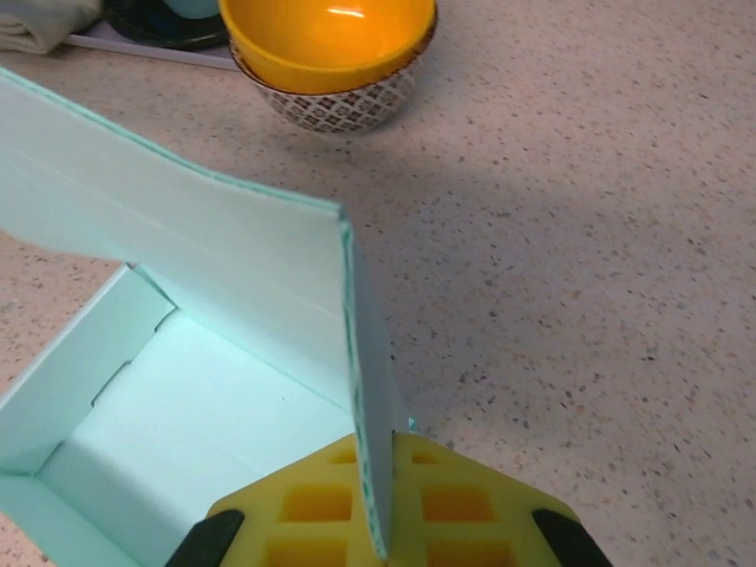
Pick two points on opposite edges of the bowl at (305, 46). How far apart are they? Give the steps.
Actual span ≈ 8.9 cm
Opposite edges: (236, 47), (416, 47)
Apparent span = 416 − 236 = 180 px
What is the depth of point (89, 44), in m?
0.35
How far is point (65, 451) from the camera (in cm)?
20.8
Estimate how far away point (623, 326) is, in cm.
22.2
